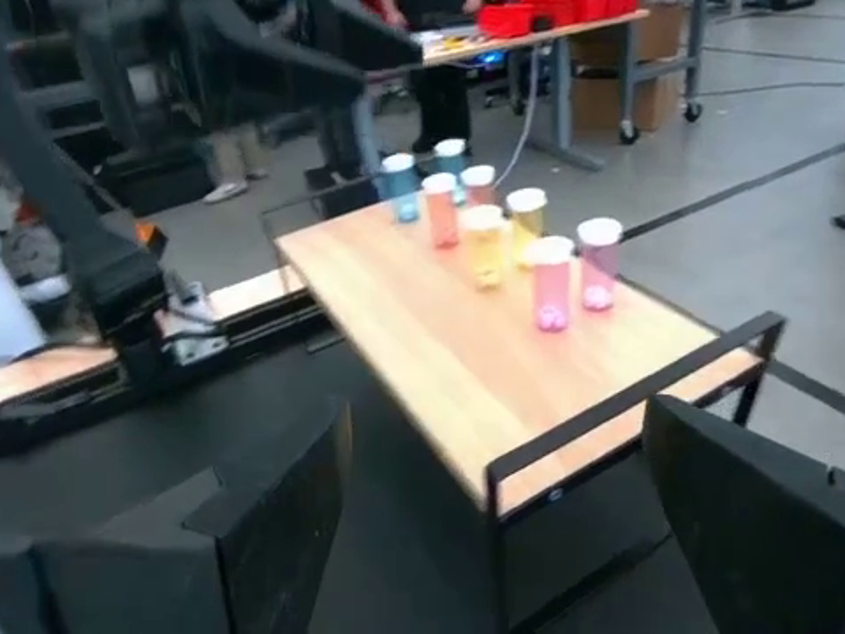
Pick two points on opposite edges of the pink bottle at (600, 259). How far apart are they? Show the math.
True size ≈ 6.6 cm
Edge pixels: (600, 219), (600, 310)
Size in pixels = 310 - 219 = 91 px
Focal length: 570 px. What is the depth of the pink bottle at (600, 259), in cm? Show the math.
Depth = focal length · true size / size in pixels = 570 · 6.6 / 91 = 41.3 cm
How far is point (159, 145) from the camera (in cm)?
25.6
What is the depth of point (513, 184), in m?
3.197
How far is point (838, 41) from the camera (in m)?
4.599
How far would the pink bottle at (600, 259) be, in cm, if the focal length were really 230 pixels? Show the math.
Depth = focal length · true size / size in pixels = 230 · 6.6 / 91 = 16.7 cm
